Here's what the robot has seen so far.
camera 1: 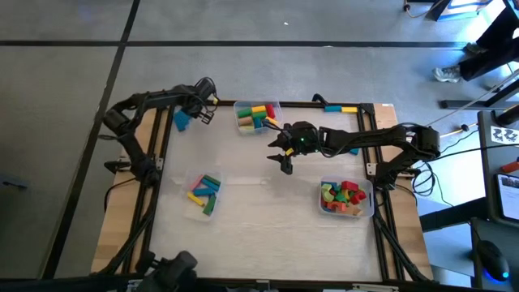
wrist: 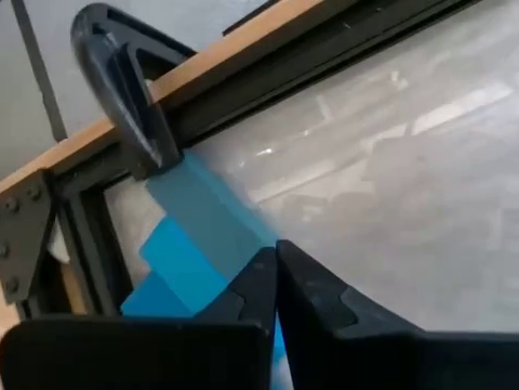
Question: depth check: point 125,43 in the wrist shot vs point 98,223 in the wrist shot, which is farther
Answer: It's point 98,223 in the wrist shot.

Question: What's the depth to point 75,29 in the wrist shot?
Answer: It's about 13.3 centimeters away.

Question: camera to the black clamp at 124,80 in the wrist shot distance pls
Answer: It's roughly 13.9 centimeters from the lens.

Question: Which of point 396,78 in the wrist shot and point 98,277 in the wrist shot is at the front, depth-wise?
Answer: Point 396,78 in the wrist shot.

